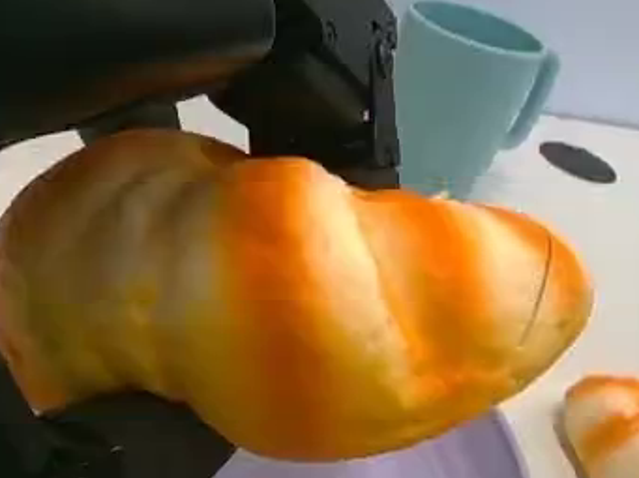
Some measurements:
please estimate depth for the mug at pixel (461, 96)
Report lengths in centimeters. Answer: 40.0
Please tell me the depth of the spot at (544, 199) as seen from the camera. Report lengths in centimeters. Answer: 49.2
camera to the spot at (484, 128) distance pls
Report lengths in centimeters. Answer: 41.3
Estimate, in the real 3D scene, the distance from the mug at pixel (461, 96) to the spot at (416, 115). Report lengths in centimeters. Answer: 2.7
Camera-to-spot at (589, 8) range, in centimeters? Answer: 56.2
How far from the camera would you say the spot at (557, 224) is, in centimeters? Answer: 46.9
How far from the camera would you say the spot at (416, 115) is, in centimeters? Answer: 41.4
